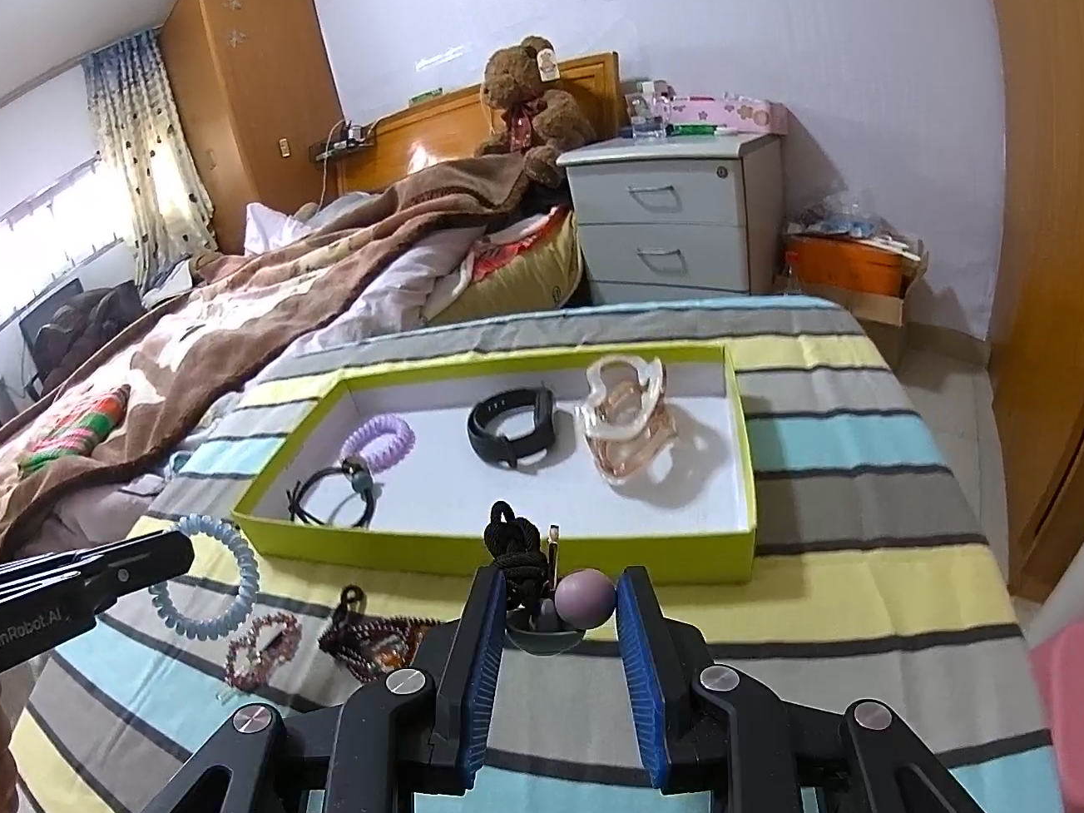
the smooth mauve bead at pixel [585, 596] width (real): 0.6 inches.
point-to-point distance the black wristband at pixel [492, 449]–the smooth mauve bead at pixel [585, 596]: 7.1 inches.
